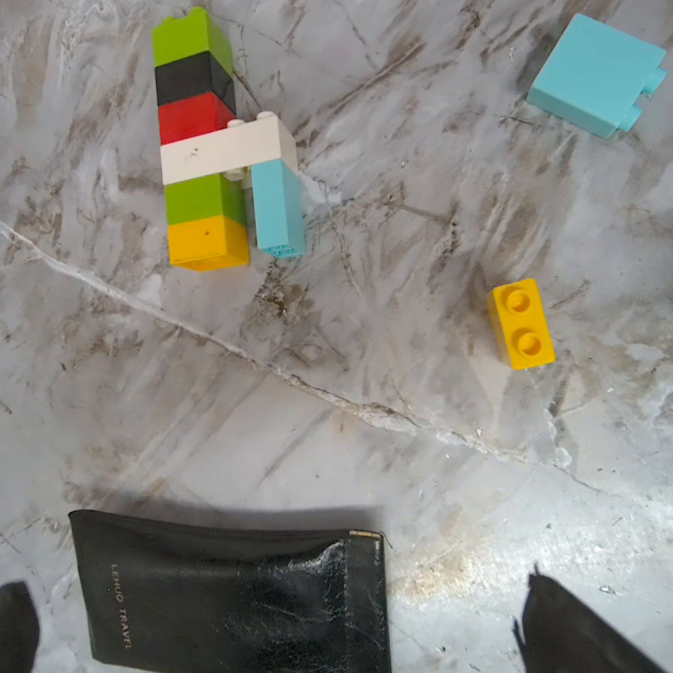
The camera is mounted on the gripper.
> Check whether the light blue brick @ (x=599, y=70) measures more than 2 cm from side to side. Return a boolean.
true
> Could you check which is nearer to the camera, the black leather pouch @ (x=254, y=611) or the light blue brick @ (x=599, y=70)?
light blue brick
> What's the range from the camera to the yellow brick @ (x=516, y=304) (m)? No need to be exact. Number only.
0.20
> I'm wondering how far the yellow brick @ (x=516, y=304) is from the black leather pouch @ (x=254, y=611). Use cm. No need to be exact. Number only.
19
